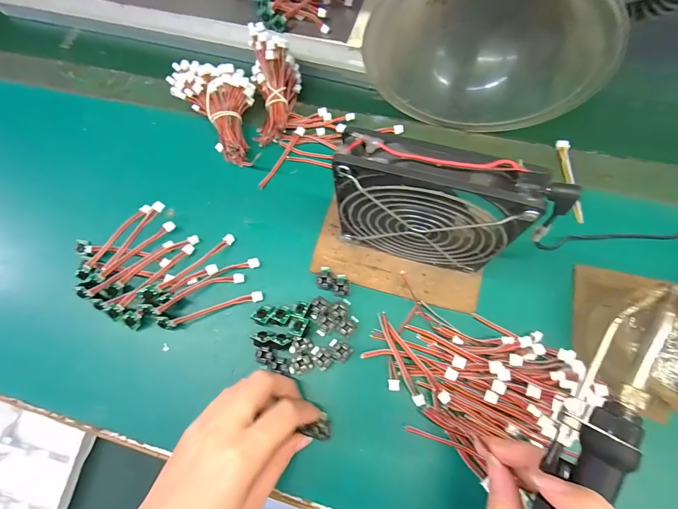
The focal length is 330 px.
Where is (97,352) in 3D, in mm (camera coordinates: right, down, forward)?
(-404, 164, 555)

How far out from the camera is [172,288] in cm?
28.1

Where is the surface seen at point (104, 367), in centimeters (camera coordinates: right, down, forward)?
(-40.4, 19.5, 57.0)

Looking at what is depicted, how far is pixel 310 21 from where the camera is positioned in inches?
16.42

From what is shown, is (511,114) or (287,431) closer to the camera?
(287,431)

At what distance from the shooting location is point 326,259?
29.5cm

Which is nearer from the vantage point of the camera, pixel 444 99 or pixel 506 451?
pixel 506 451

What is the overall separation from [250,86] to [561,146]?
12.25 inches

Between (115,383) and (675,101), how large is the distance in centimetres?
89.8

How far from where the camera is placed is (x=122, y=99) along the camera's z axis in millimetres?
378

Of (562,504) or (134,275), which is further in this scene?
(134,275)

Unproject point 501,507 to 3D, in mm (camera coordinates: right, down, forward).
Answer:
(85, 133, 174)

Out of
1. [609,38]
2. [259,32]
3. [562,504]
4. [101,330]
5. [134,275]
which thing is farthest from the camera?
[101,330]

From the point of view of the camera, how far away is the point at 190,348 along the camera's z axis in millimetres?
658

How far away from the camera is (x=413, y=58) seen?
28.9 cm

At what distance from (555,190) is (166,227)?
303 mm

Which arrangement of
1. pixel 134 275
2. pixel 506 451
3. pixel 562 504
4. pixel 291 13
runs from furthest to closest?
1. pixel 291 13
2. pixel 134 275
3. pixel 506 451
4. pixel 562 504

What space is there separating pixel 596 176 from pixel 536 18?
14.9 cm

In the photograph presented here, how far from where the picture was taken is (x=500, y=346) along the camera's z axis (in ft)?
0.827

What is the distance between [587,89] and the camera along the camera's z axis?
0.807ft

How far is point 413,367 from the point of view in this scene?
25.8cm

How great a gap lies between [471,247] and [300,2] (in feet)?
1.202

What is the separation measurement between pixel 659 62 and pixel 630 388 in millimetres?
414
